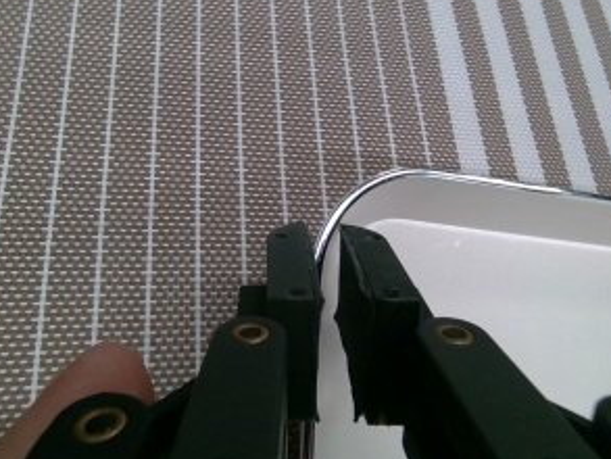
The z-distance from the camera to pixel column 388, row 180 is 12.0 centimeters.
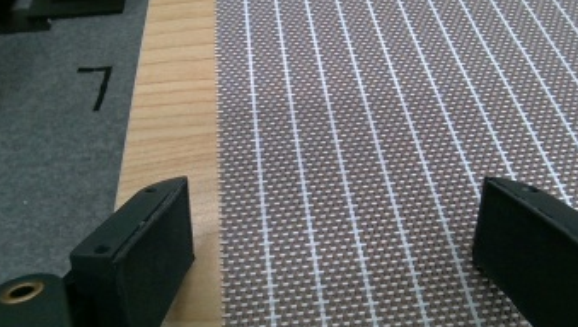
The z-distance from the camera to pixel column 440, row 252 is 10.1 centimeters.
